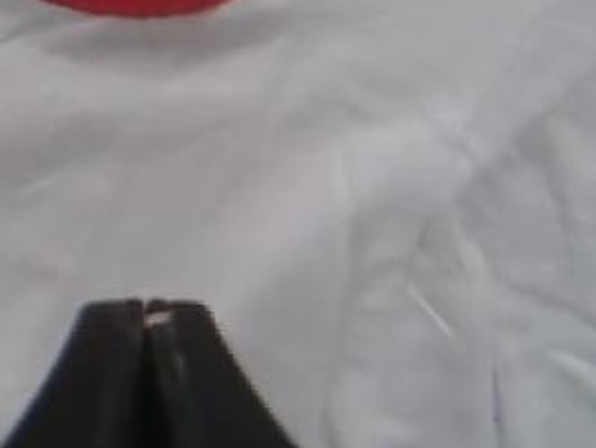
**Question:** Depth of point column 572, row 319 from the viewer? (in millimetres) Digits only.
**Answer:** 229

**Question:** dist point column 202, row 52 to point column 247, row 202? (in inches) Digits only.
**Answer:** 1.2

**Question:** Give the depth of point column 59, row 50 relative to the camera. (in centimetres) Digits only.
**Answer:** 20.6

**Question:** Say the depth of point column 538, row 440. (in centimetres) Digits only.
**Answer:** 23.2

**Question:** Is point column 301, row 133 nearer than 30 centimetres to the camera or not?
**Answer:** yes

